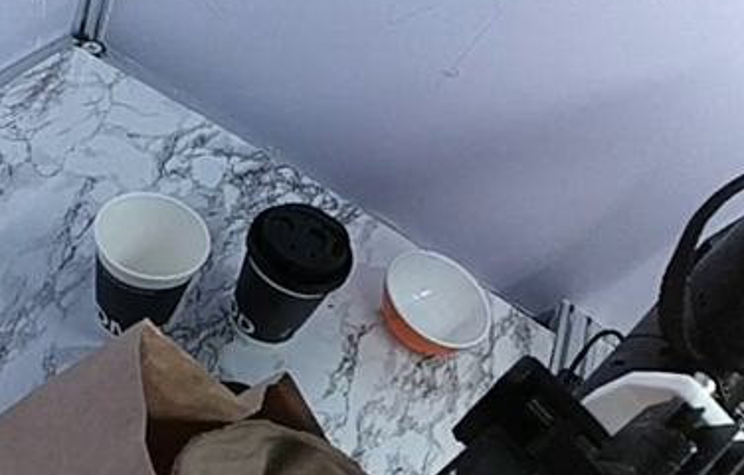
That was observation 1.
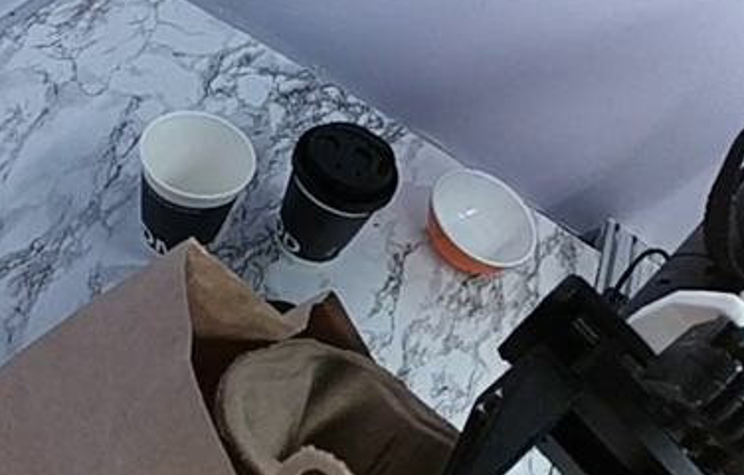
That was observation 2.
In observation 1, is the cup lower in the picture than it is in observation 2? yes
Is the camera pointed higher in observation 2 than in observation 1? no
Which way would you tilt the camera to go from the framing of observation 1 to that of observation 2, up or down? down
